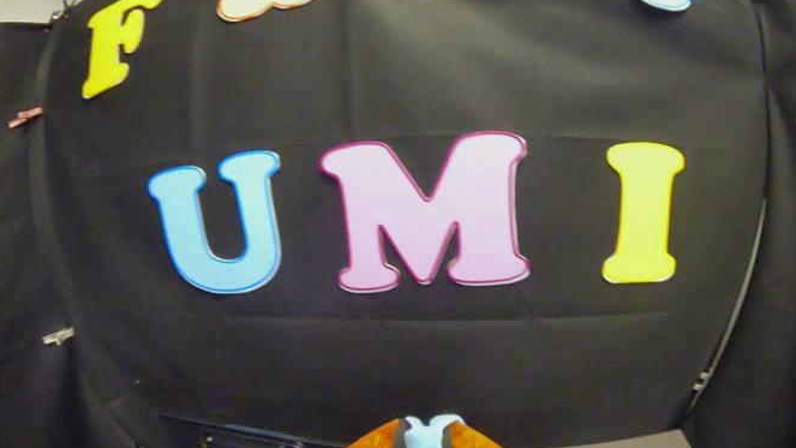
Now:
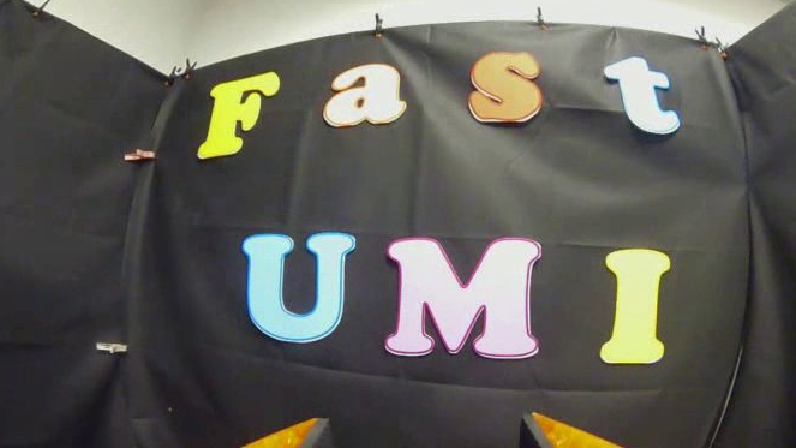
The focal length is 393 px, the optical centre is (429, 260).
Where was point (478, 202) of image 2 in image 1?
[435, 89]
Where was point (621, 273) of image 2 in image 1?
[626, 171]
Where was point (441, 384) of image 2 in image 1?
[415, 322]
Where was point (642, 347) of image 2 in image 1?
[652, 263]
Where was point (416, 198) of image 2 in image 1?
[350, 93]
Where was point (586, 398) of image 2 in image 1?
[587, 325]
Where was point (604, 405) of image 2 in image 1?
[606, 334]
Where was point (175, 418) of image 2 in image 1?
[147, 392]
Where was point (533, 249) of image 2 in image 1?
[515, 144]
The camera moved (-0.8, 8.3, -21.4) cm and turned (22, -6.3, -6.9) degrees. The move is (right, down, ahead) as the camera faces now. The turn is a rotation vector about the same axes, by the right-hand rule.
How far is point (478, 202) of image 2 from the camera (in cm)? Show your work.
In image 1: (435, 89)
Lens distortion: too large to triangulate
Estimated depth ~ 89.1 cm
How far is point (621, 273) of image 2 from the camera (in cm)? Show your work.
In image 1: (626, 171)
Lens distortion: too large to triangulate
Estimated depth ~ 80.5 cm
